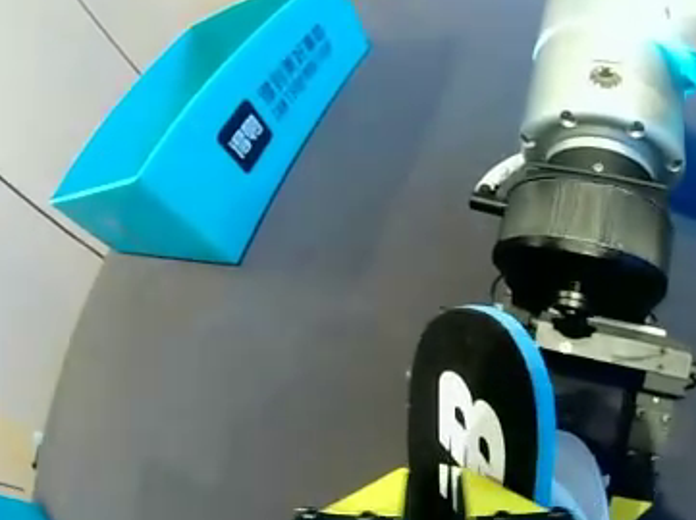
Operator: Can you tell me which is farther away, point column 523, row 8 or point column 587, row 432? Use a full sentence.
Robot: When point column 523, row 8 and point column 587, row 432 are compared by camera distance, the farther is point column 523, row 8.
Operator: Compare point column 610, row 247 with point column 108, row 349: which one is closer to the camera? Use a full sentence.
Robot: In this photo, of point column 610, row 247 and point column 108, row 349, the one closer to the camera is point column 610, row 247.
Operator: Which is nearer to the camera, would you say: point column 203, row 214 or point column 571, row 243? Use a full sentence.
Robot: In the depth comparison of point column 203, row 214 and point column 571, row 243, the closer one is point column 571, row 243.
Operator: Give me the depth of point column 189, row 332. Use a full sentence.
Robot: Seen from the camera, point column 189, row 332 lies at a depth of 38.0 cm.
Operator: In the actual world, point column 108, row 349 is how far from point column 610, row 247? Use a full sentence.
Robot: Point column 610, row 247 lies at a distance from point column 108, row 349 of about 52.1 cm.
